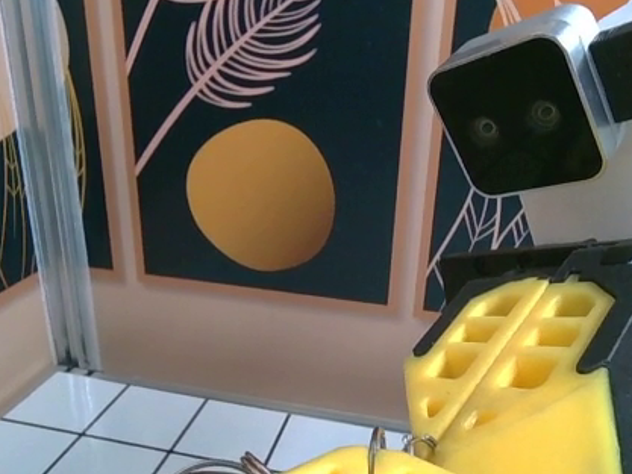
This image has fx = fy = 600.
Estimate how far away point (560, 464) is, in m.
0.113
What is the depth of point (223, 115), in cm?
66.0
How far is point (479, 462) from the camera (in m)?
0.113
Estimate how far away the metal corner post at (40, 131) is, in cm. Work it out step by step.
True span: about 5.6 cm
Edge pixels: (17, 135), (69, 128)
Span in pixels = sqrt((69 - 17)^2 + (135 - 128)^2) = 52 px
Distance = focal length * true span / span in pixels = 600 * 5.6 / 52 = 64.6 cm
